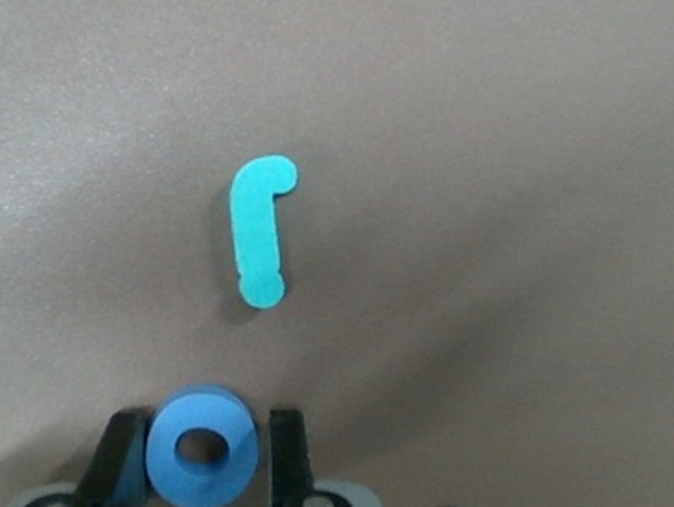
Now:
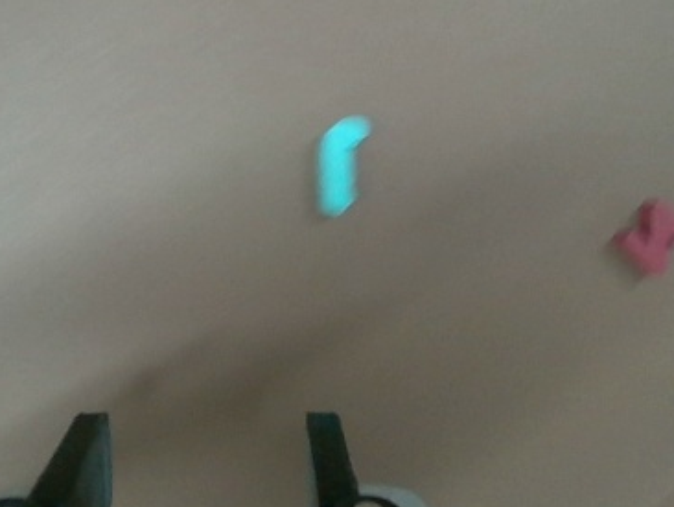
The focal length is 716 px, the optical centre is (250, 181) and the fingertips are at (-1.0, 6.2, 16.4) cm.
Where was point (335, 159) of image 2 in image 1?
[257, 215]
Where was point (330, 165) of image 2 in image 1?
[250, 224]
